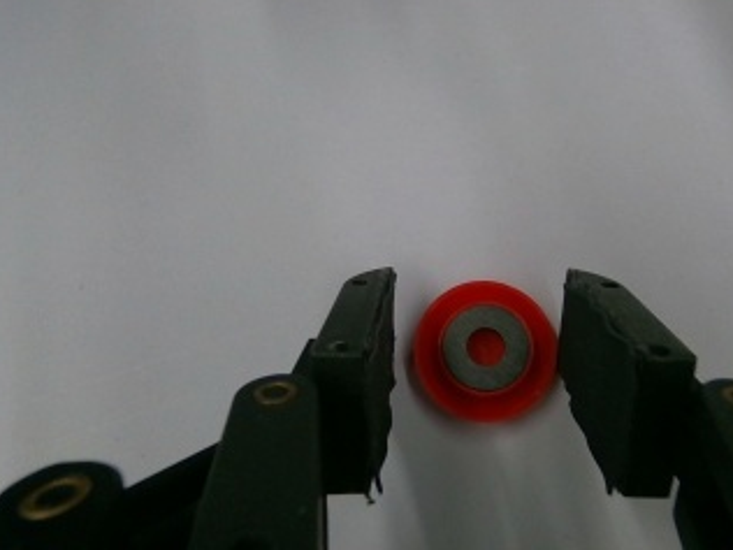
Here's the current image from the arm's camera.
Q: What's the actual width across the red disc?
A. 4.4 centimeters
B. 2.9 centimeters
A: B. 2.9 centimeters
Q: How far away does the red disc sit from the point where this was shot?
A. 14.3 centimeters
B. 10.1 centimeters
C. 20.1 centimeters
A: B. 10.1 centimeters
